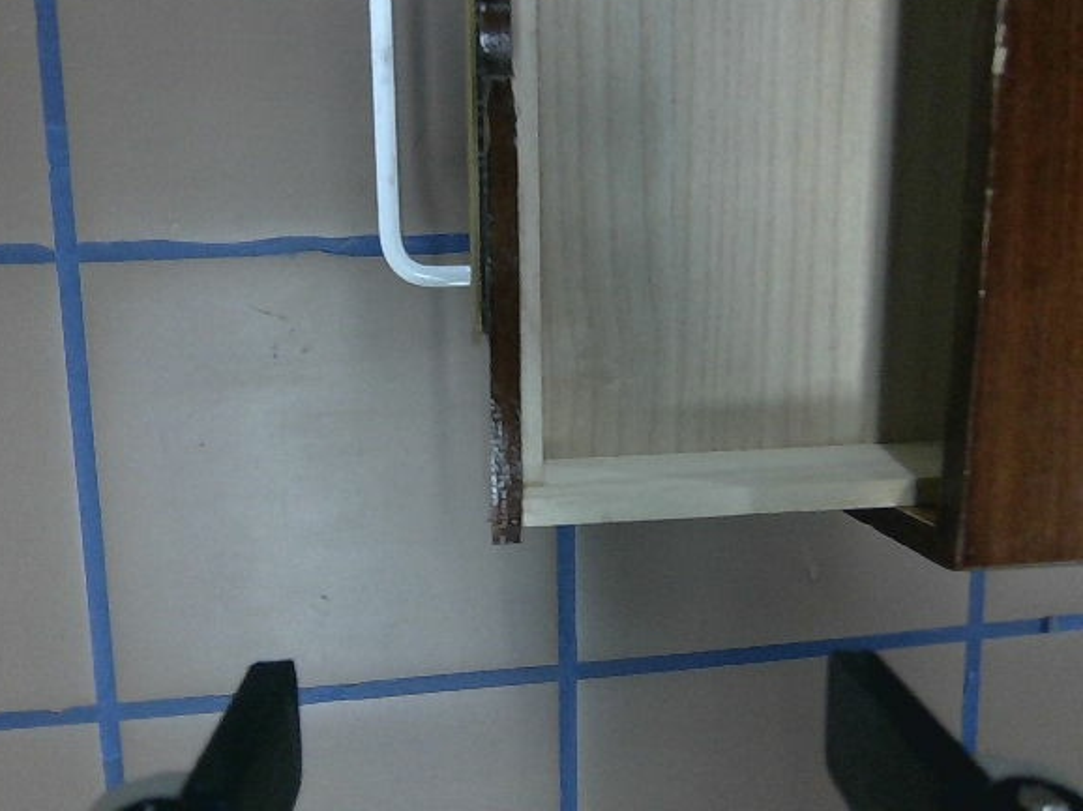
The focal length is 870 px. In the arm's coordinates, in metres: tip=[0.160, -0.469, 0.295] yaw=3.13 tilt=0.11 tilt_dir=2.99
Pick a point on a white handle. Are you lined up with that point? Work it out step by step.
White handle: pixel (428, 276)
Where the gripper would land: (448, 406)
Gap right in the image ≈ -0.011 m
Gap up in the image ≈ 0.069 m
Image right, in the arm's axes = (cos(yaw), sin(yaw)) = (cos(3.13), sin(3.13)) = (-1.000, 0.012)
Image up, in the arm's axes = (-sin(yaw), cos(yaw)) = (-0.012, -1.000)
Move = gap right × image right + gap up × image up = -0.011 × (-1.000, 0.012) + 0.069 × (-0.012, -1.000) = (0.010, -0.069) m
Target = tip + move = (0.160, -0.469) + (0.010, -0.069) = (0.170, -0.538) m
Distance to move = √(0.010² + (-0.069)²) = 0.070 m
Lined up (within 0.02 m)? 0.070 ≥ 0.02, so no
